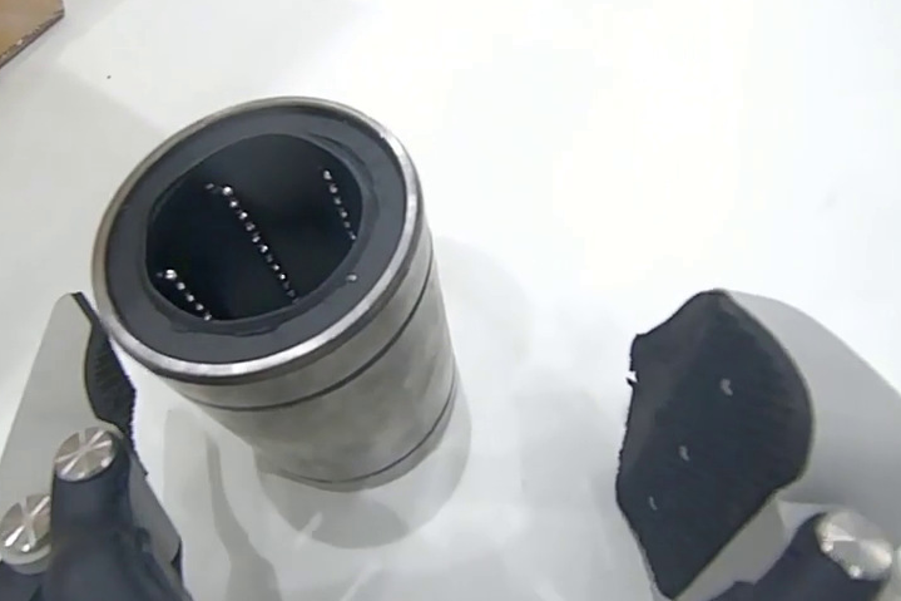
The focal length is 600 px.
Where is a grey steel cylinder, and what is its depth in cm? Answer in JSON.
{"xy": [331, 379], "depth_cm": 9.2}
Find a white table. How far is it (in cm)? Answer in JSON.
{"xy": [634, 64], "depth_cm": 19.1}
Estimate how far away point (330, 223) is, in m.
0.113
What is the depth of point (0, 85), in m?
0.253
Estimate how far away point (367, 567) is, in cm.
13.1
